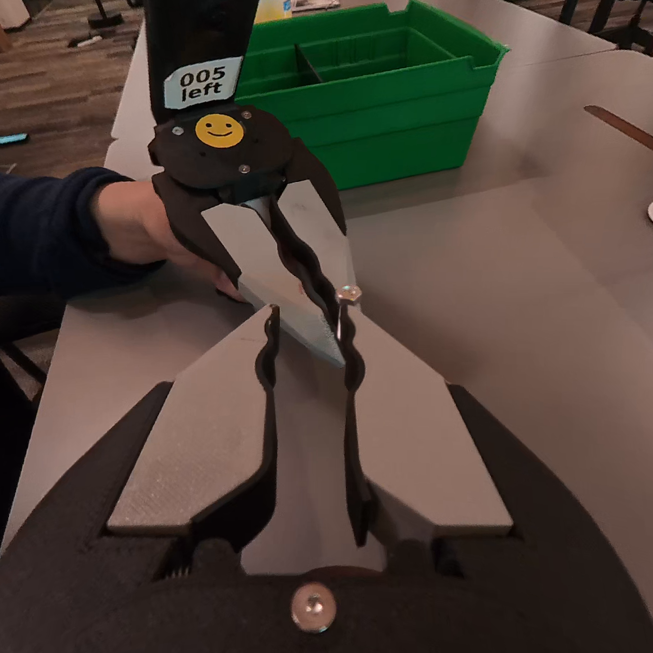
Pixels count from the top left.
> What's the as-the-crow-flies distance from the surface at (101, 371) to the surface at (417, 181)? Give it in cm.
34.1
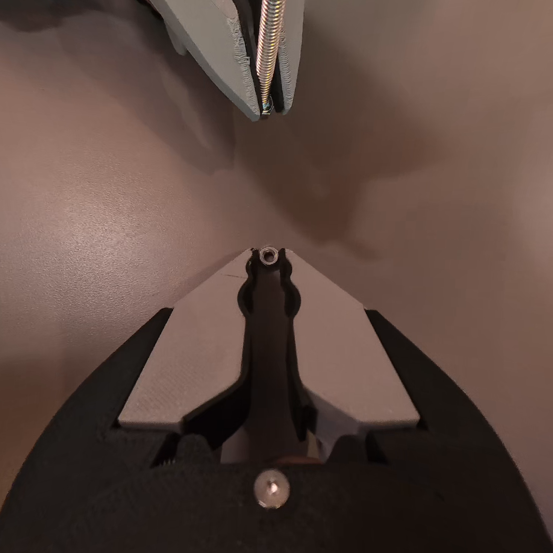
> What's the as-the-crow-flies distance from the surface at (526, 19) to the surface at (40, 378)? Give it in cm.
35.9
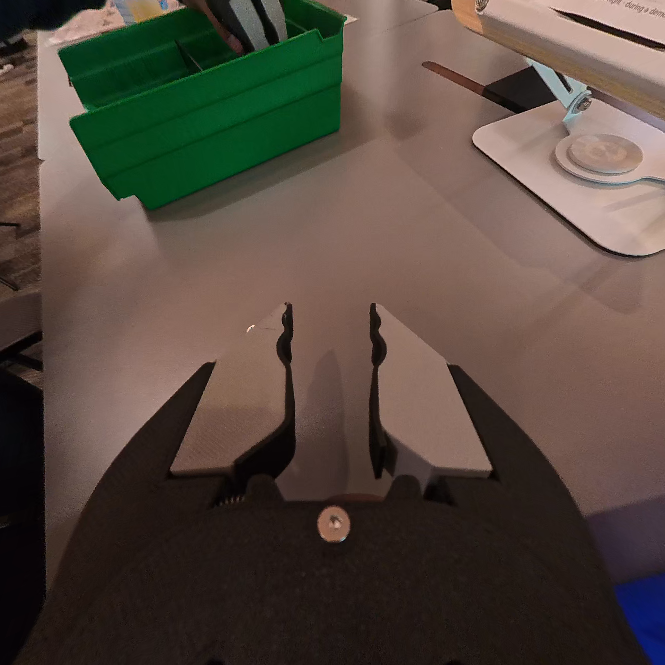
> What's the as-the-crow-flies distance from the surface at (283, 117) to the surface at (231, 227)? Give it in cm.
14.4
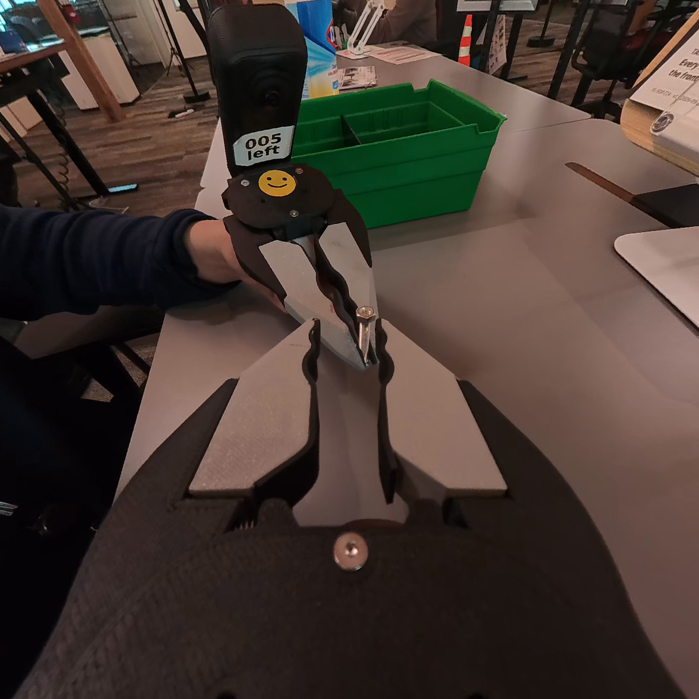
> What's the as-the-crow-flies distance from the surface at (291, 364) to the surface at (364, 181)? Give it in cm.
30.6
